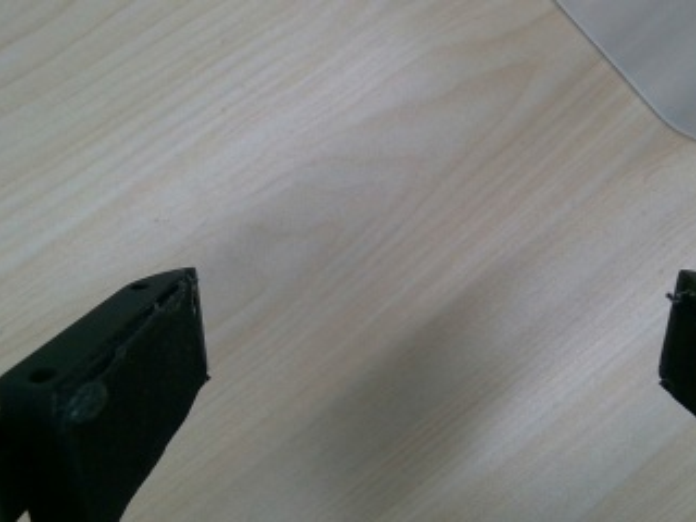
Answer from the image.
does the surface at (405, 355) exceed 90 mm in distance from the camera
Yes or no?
Yes.
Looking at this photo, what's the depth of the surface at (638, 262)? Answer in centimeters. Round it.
16 cm, roughly.
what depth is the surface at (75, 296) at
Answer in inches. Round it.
I'd say 7 in.
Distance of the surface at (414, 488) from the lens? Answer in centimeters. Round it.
Approximately 15 cm.
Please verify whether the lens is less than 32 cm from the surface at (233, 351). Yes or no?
Yes.
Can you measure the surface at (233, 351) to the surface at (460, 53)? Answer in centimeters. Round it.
Roughly 14 cm.
